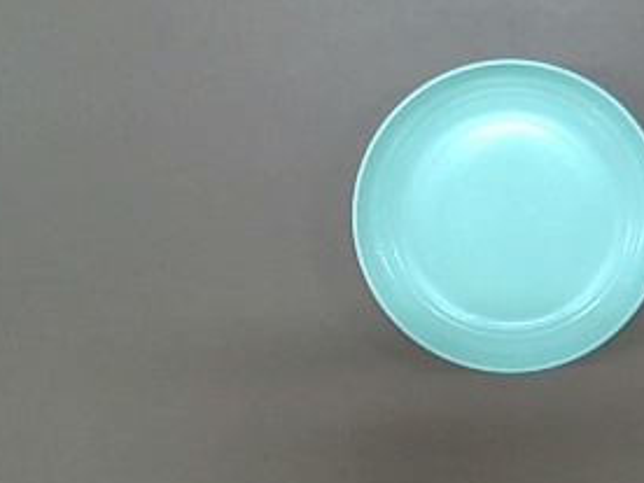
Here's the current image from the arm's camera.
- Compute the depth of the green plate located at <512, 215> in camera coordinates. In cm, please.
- 56.9 cm
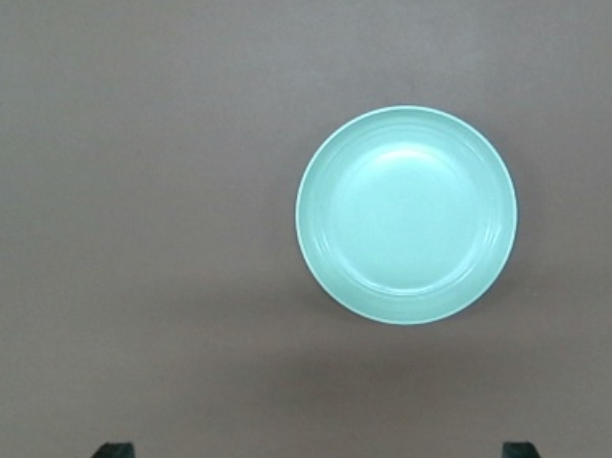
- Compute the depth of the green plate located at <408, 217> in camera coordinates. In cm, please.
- 56.4 cm
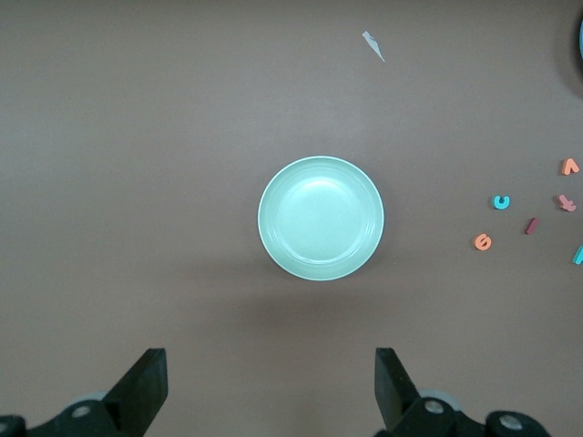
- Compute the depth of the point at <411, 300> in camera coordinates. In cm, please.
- 59.1 cm
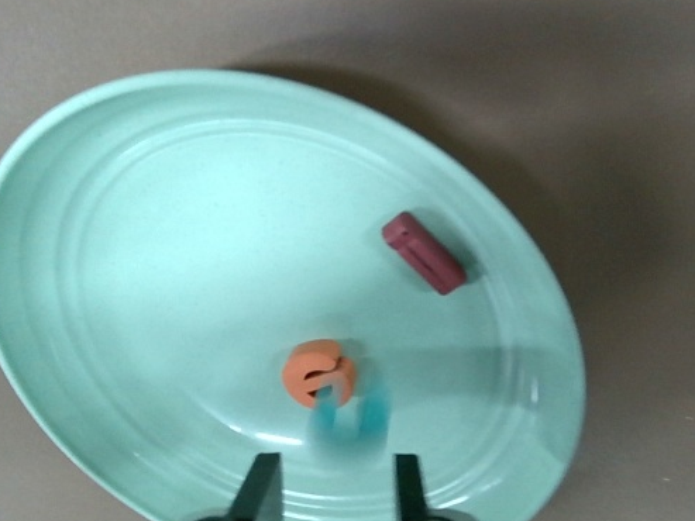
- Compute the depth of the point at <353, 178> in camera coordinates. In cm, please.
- 14.7 cm
